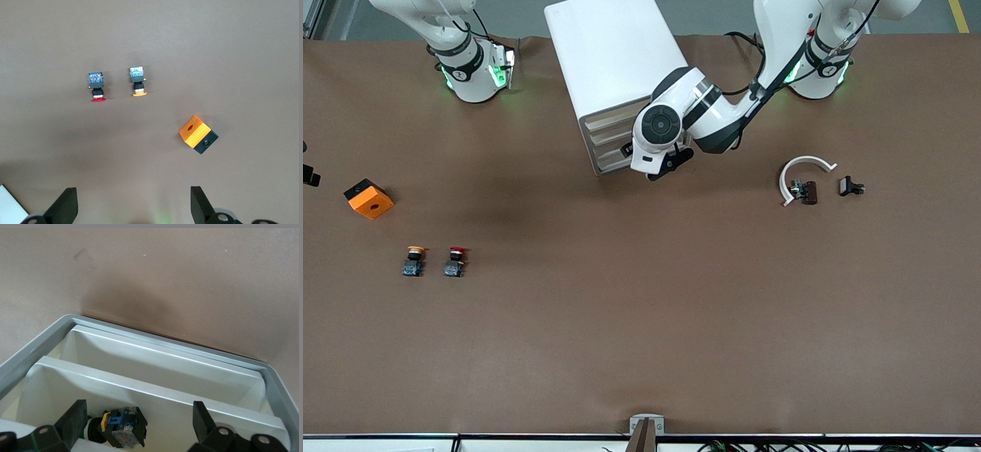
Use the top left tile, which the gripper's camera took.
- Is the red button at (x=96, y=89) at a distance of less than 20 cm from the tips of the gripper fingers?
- no
